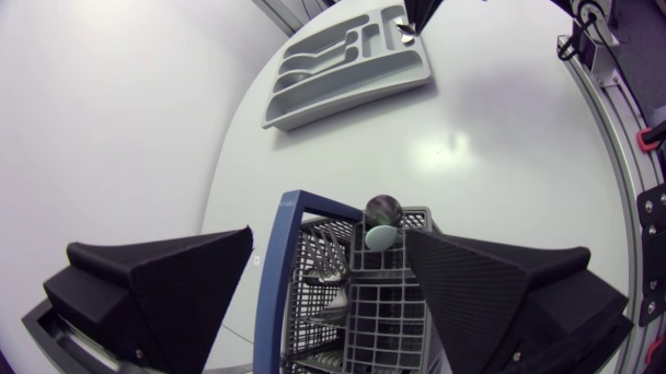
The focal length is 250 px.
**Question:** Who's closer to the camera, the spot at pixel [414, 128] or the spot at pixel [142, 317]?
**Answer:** spot at pixel [142, 317]

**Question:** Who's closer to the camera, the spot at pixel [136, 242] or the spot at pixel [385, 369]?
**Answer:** spot at pixel [385, 369]

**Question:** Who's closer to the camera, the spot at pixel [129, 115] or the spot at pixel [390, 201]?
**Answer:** spot at pixel [390, 201]

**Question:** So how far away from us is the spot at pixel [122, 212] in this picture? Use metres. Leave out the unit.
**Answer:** 0.439

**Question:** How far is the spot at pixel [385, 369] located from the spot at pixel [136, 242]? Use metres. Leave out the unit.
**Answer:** 0.603

